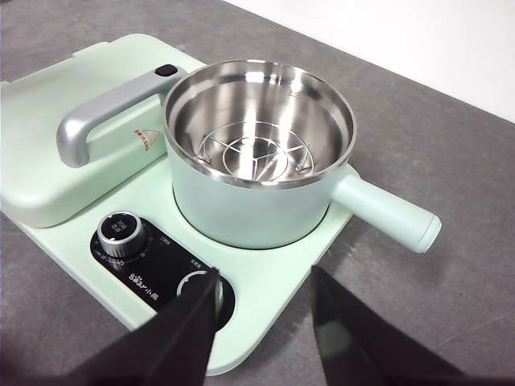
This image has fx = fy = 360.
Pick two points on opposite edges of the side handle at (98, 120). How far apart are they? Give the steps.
True size ≈ 12.8 cm
Opposite edges: (59, 153), (166, 64)
Apparent size = √((166 − 59)² + (153 − 64)²) = 139 px
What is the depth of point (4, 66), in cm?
53.7
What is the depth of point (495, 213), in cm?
44.3
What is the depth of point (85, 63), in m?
0.40
